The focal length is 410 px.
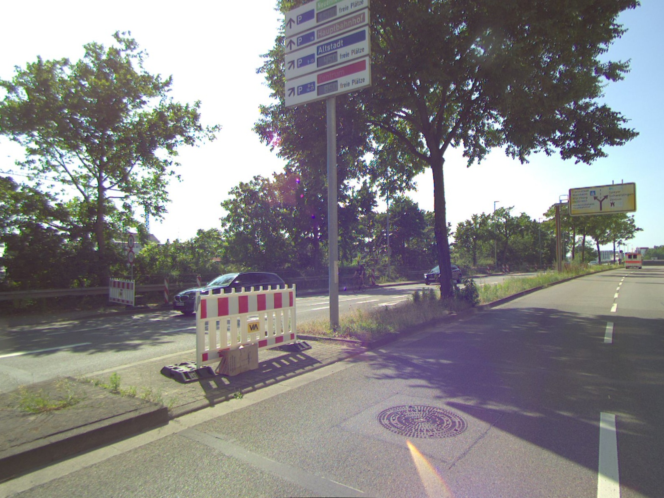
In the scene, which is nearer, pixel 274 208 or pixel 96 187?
pixel 96 187

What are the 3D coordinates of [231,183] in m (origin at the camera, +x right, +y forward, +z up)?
(-7.07, 28.70, 4.40)

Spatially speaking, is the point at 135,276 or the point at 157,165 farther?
the point at 157,165

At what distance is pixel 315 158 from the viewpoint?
12014 mm

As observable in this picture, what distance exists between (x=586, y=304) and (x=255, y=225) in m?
20.6

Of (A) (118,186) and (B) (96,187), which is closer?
(B) (96,187)

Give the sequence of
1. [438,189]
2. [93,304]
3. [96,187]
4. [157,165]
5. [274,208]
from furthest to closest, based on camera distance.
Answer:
[274,208] > [157,165] > [96,187] > [93,304] > [438,189]

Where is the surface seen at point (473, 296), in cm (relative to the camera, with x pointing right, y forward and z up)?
(459, 1325, -149)

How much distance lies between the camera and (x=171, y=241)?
2332 cm

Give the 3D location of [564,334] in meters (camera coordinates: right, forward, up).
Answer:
(4.61, 8.11, -1.63)

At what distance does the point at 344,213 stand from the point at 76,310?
1936cm

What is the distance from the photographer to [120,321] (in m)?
11.8

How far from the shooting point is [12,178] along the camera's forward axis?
1900 centimetres

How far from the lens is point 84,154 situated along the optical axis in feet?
64.6

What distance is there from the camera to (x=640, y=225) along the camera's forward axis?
75.2m

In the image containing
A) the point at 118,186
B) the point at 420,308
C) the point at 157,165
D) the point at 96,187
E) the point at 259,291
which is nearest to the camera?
the point at 259,291

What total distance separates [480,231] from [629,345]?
51871mm

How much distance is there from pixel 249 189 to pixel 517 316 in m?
21.5

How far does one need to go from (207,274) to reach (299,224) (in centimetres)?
1127

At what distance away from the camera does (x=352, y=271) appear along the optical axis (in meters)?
32.7

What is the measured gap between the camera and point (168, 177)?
934 inches

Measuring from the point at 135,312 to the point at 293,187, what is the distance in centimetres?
1681

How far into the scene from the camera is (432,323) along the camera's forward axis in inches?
382
